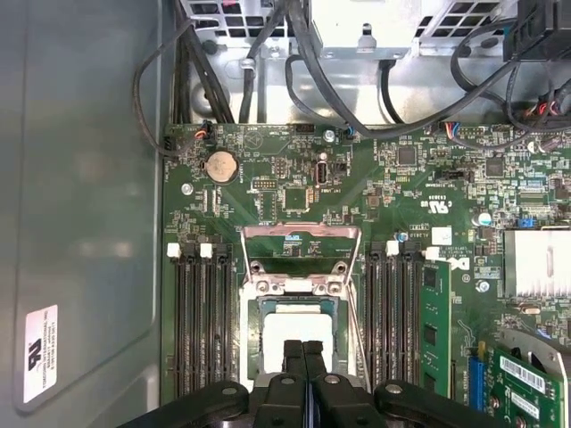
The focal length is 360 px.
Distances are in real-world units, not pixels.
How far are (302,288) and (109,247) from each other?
4.56 inches

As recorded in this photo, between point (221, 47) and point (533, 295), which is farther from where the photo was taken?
point (221, 47)

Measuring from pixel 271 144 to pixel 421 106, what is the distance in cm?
11.0

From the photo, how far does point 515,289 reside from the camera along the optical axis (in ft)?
0.717

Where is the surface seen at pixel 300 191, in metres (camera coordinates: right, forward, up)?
(0.011, 0.235, 0.018)

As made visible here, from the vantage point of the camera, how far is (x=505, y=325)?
9.00 inches

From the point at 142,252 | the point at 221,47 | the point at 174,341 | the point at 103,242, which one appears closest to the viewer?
the point at 103,242

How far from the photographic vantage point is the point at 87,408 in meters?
0.154

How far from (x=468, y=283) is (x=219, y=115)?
0.203 m

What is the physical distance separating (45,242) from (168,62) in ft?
0.547

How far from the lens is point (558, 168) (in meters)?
0.232

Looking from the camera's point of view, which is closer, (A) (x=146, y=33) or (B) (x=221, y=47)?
(A) (x=146, y=33)

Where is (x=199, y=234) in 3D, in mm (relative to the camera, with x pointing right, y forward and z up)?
(-56, 235, -11)

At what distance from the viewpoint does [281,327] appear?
0.223m

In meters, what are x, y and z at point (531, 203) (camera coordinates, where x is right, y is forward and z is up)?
(0.164, 0.231, 0.009)

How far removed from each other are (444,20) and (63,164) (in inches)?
9.11

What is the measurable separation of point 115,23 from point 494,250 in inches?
10.17

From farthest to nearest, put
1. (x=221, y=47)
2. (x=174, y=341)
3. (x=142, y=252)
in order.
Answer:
(x=221, y=47), (x=174, y=341), (x=142, y=252)

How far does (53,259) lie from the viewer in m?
0.129

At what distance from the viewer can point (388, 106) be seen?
0.239m

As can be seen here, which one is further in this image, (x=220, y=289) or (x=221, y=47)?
(x=221, y=47)

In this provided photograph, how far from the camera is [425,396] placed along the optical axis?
0.337ft

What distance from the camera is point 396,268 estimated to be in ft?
0.748
